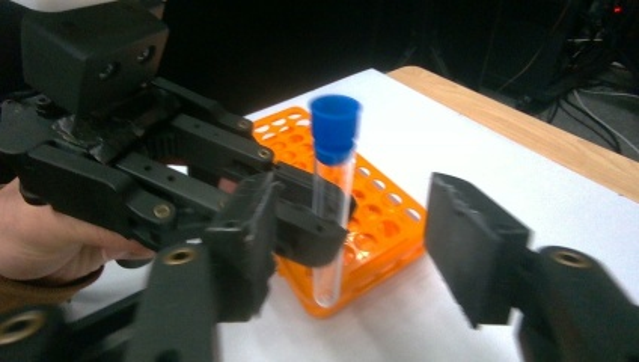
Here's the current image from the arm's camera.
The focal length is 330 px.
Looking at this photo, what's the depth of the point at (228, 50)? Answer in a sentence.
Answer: The distance between the lens and the point at (228, 50) is 101.2 centimeters.
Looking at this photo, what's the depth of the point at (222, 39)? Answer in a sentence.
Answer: The distance between the lens and the point at (222, 39) is 98.6 centimeters.
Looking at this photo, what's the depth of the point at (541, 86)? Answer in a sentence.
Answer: The distance between the lens and the point at (541, 86) is 136.5 centimeters.
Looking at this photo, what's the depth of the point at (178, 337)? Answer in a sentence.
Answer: The distance between the lens and the point at (178, 337) is 5.1 centimeters.
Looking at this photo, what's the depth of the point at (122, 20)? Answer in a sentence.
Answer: The distance between the lens and the point at (122, 20) is 13.3 centimeters.
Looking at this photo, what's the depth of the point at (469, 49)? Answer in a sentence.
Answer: The distance between the lens and the point at (469, 49) is 137.8 centimeters.
